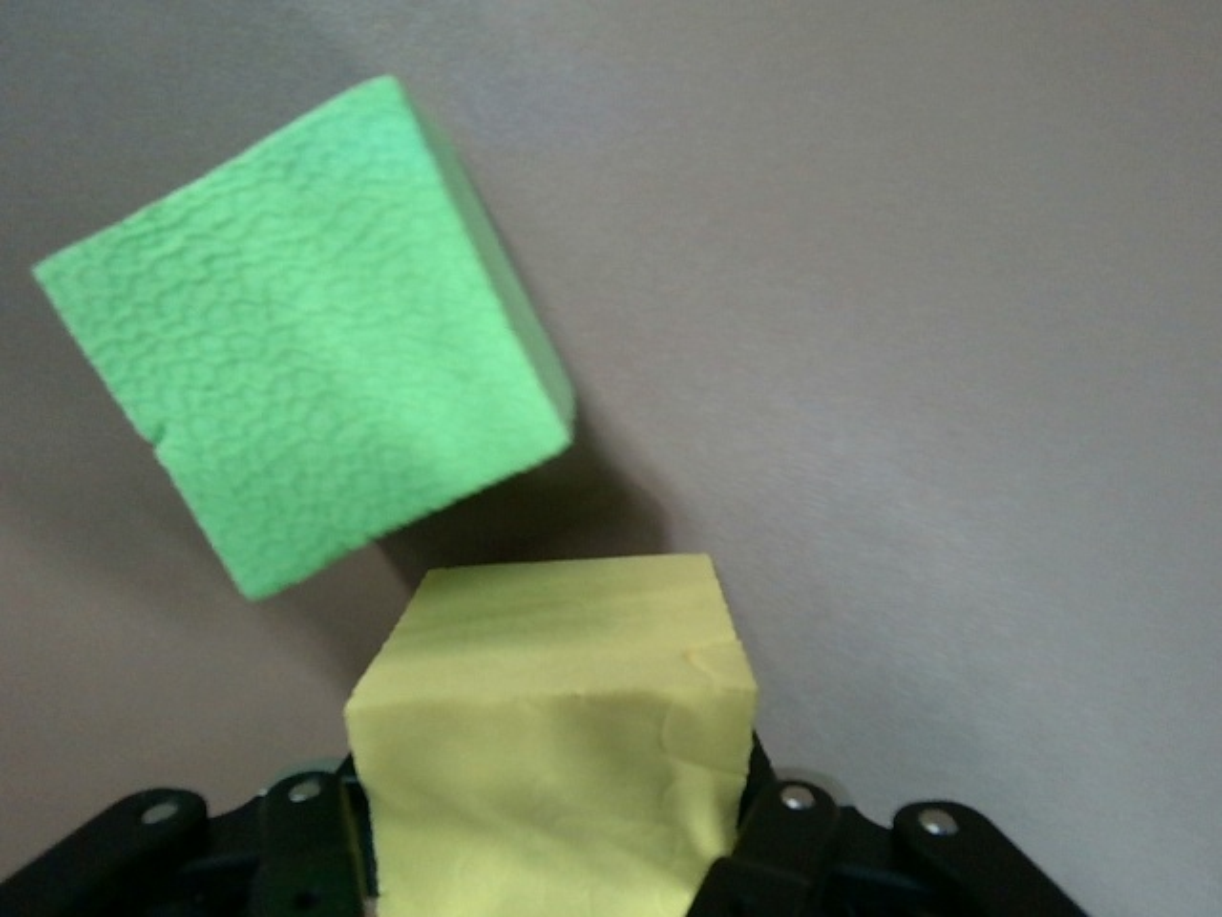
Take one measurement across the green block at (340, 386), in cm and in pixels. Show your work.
True size: about 5.7 cm
Endpoints: (218, 168), (414, 518)
Apparent size = sqrt((414 - 218)^2 + (518 - 168)^2) = 401 px
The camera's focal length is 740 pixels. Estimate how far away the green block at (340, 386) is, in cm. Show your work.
Depth = focal length * true size / apparent size = 740 * 5.7 / 401 = 10.5 cm
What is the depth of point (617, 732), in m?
0.112
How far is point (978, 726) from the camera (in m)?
0.198
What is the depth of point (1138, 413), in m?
0.180
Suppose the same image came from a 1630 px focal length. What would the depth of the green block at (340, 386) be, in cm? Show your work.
Depth = focal length * true size / apparent size = 1630 * 5.7 / 401 = 23.2 cm
